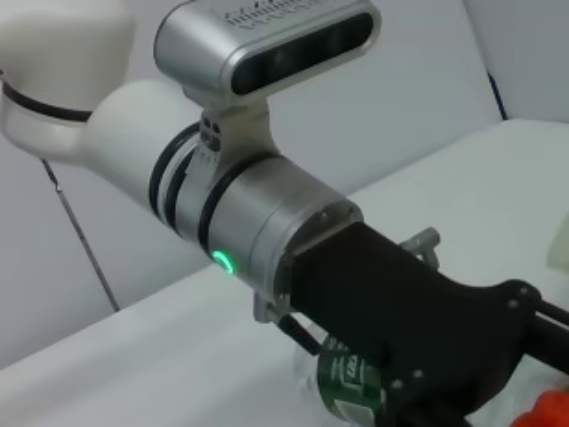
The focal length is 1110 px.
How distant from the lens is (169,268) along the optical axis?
100.6cm

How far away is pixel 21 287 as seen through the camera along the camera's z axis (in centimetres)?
96.4

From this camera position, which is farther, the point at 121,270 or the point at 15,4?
the point at 121,270

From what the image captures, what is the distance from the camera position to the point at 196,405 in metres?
0.718

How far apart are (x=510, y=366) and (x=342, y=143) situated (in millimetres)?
614

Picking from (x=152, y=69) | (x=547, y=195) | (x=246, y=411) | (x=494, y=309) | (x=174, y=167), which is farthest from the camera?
(x=152, y=69)

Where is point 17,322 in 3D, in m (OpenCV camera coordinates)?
(-0.220, 0.091, 0.967)

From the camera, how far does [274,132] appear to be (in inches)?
39.81

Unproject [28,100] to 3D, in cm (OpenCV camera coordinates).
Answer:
(-12.8, -5.7, 58.6)

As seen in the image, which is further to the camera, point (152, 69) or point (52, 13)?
point (152, 69)

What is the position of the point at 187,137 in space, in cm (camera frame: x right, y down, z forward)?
(-4.5, -3.5, 53.0)

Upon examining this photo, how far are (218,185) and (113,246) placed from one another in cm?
49.9

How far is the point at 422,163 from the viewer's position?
3.407 ft

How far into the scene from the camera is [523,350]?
1.444ft

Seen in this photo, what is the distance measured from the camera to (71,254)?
0.974 meters

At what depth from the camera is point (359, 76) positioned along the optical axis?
1.025 metres

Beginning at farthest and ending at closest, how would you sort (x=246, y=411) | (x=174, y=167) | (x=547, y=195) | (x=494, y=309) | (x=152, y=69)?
(x=152, y=69) → (x=547, y=195) → (x=246, y=411) → (x=174, y=167) → (x=494, y=309)

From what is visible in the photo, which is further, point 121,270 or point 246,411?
point 121,270

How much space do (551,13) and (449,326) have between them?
0.558 meters

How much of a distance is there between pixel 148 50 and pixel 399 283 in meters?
0.558

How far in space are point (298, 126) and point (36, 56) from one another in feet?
1.518

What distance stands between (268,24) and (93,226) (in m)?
0.558

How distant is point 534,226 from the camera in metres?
0.781
